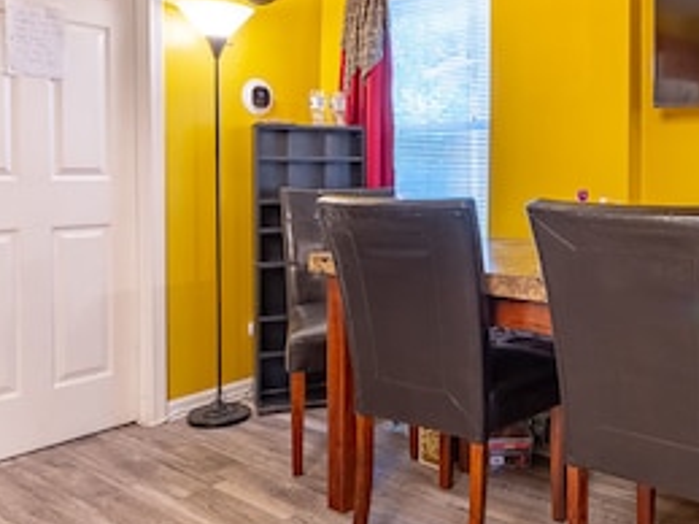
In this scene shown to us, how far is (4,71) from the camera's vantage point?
8.92 feet

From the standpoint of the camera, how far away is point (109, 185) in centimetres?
306

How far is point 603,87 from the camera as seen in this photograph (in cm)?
254

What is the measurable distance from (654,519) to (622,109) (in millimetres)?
1436

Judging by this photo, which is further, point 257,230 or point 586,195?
point 257,230

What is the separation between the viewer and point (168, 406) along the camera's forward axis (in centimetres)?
324

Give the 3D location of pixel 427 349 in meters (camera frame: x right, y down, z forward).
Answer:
(0.21, 0.22, 1.78)

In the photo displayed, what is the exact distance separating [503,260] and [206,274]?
1734 millimetres

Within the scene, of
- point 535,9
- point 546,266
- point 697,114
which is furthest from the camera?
point 535,9

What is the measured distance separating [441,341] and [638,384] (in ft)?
1.71

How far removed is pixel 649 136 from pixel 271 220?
173 cm

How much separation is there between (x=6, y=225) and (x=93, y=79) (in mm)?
658

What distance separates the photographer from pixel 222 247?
3.37 metres

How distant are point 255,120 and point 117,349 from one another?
1.19 metres

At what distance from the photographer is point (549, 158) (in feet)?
9.20

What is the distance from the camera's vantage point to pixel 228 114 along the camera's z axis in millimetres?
3311

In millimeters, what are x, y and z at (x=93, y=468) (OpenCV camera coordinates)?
(-887, 722, 2777)

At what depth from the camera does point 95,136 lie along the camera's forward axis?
299cm

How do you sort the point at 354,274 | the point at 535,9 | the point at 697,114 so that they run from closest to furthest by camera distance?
the point at 354,274, the point at 697,114, the point at 535,9

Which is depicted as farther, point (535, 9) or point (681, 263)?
point (535, 9)

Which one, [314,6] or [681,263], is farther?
[314,6]

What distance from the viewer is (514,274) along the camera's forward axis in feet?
5.52

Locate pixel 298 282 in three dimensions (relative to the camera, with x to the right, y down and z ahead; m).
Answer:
(-0.18, 0.07, 2.85)
